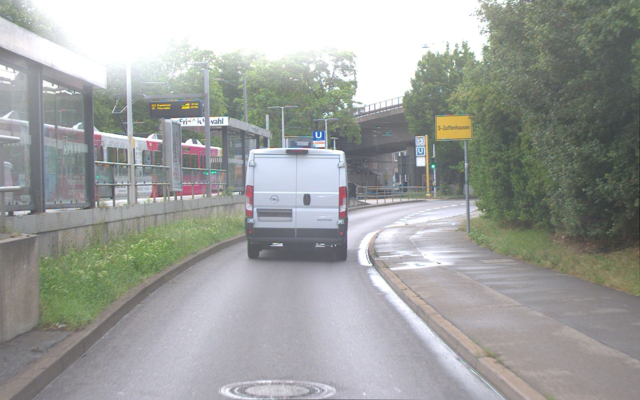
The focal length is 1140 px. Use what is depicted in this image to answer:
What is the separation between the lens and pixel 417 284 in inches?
634

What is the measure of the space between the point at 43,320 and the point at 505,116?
1713 centimetres

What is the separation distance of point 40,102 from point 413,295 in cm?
695

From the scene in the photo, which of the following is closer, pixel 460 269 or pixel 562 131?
pixel 460 269

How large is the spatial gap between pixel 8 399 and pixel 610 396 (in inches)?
155

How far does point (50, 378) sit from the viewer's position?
8.27 meters

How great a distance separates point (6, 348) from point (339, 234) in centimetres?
1265

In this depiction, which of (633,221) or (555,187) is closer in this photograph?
(633,221)

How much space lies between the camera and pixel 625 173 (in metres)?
17.8

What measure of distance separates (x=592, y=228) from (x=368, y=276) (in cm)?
386

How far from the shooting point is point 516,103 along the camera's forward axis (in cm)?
2342

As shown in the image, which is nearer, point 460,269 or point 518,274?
point 518,274

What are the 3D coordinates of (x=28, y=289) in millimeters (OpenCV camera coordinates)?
(-2550, 817, 10071)

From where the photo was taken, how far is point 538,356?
9.30 metres

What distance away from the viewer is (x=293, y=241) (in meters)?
21.7

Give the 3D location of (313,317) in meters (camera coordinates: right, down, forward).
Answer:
(-0.05, 1.38, 13.07)

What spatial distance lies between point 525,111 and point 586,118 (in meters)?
7.74

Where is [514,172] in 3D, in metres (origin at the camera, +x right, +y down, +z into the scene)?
(4.47, -0.52, 25.97)

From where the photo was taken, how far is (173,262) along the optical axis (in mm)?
18085

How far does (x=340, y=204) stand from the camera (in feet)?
71.2

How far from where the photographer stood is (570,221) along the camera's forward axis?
21.5 metres

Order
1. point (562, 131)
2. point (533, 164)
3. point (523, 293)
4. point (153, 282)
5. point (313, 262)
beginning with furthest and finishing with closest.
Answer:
point (533, 164) → point (313, 262) → point (562, 131) → point (153, 282) → point (523, 293)

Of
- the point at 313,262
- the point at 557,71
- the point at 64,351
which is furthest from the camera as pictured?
the point at 313,262
